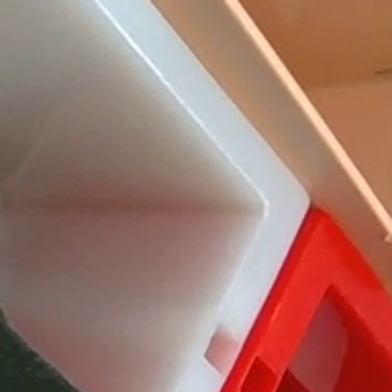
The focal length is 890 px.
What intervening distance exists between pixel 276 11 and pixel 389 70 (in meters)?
0.030

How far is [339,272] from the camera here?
17.4 cm

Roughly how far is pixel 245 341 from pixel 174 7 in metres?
0.058

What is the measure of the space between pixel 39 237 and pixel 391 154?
0.081 m

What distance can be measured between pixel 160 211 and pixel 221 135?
27 mm

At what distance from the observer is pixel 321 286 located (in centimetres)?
17.0

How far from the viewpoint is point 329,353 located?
0.192 meters

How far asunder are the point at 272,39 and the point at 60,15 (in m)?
0.112

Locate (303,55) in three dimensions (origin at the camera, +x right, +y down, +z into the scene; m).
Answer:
(0.026, -0.036, 0.238)

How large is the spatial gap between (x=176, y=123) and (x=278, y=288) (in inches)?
1.44

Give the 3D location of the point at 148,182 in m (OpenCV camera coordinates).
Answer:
(-0.009, -0.002, 0.165)

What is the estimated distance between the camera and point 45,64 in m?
0.147

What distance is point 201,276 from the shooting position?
6.19 inches

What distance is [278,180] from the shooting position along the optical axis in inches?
6.39

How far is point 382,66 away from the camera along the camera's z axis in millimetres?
230

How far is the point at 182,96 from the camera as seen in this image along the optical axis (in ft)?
0.472

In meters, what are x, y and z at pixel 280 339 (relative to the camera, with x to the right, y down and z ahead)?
(0.013, 0.025, 0.162)

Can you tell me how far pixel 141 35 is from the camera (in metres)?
0.136
